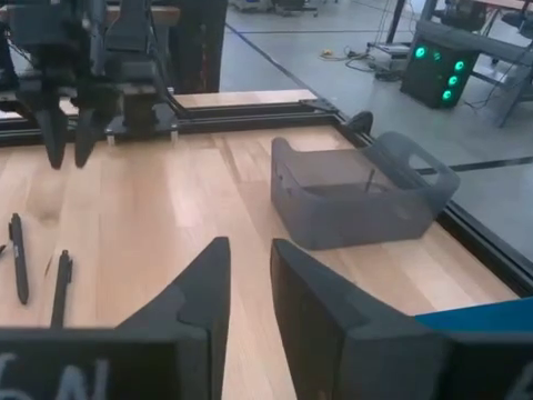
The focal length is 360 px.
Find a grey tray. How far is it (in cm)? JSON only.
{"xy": [354, 199], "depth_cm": 38.7}
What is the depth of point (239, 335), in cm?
32.9
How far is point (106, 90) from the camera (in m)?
0.35
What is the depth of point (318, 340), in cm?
7.3
